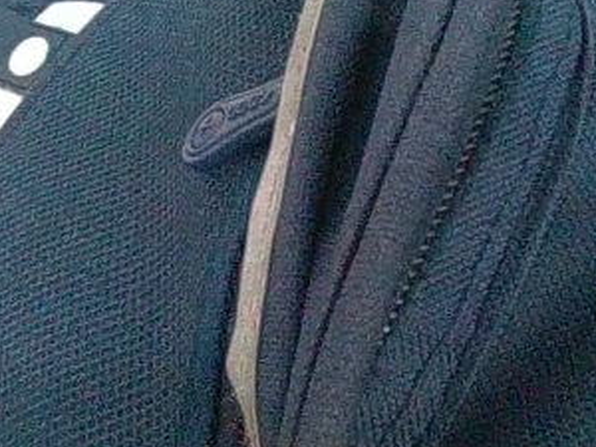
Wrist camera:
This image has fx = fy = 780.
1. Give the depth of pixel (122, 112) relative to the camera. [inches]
5.2 inches from the camera.
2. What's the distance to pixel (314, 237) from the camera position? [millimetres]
It's about 95 millimetres away.
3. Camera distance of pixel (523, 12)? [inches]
Looks like 3.7 inches.
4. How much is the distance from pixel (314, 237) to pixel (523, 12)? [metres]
About 0.037 metres.
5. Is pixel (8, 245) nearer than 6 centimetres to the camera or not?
No.
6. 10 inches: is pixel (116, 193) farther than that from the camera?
No.
